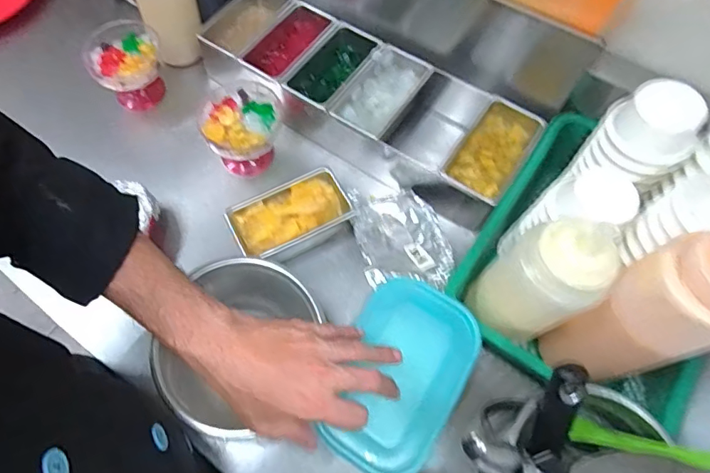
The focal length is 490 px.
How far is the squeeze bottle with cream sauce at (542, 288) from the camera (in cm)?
44.9
